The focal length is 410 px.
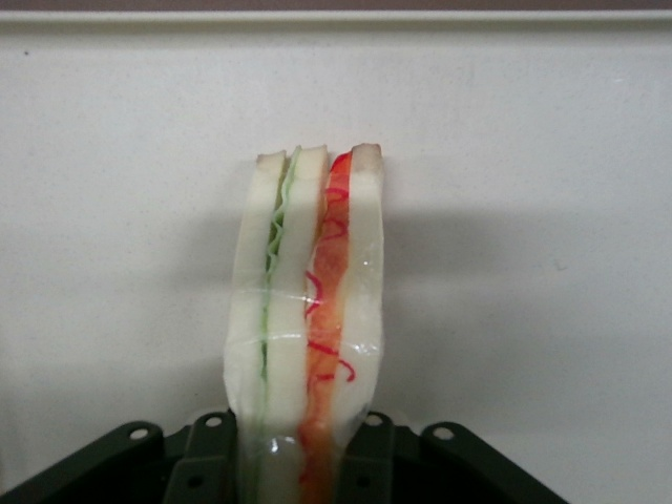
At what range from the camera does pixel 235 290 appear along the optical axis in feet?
0.394

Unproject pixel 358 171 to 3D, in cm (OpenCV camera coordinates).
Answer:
(0.7, -2.9, 13.9)

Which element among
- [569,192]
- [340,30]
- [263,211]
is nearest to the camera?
[263,211]

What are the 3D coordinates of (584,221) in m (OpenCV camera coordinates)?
(0.112, -0.017, 0.185)

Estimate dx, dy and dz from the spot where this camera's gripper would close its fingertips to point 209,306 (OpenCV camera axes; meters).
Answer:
(-0.046, -0.031, 0.019)

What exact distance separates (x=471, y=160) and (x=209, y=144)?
0.366 feet

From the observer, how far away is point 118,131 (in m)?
0.164

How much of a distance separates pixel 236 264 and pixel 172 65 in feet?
0.304

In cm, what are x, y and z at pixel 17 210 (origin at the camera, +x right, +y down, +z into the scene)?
(-13.4, -2.0, 16.8)

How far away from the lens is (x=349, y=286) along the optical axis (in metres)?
0.118

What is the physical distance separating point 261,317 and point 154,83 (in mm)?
111

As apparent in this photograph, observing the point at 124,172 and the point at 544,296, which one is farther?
the point at 544,296

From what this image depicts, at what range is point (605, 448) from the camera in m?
0.212

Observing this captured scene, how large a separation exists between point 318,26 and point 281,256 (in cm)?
10.0

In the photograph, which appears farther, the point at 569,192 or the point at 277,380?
the point at 569,192

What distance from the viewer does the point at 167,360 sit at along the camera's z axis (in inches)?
7.36

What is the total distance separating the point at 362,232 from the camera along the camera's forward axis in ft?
0.412

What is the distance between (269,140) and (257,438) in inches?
4.54

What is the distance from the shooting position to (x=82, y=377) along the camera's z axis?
18.6 cm

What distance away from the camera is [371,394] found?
110 mm

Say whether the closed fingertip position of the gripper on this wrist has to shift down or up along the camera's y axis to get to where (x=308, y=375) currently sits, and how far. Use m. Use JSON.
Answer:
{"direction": "up", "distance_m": 0.021}

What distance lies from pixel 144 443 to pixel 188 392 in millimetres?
90

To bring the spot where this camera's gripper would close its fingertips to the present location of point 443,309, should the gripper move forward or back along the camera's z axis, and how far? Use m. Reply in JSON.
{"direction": "forward", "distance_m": 0.026}

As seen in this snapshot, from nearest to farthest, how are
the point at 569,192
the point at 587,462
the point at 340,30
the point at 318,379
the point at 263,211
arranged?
the point at 318,379 < the point at 263,211 < the point at 340,30 < the point at 569,192 < the point at 587,462

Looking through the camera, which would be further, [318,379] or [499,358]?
[499,358]

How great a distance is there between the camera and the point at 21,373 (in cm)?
18.4

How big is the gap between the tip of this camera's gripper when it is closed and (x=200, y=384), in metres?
0.060
